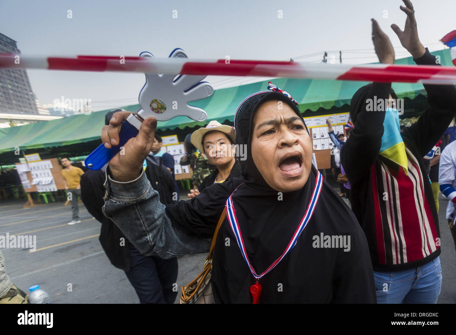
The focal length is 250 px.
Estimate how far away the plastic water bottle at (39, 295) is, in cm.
214.6
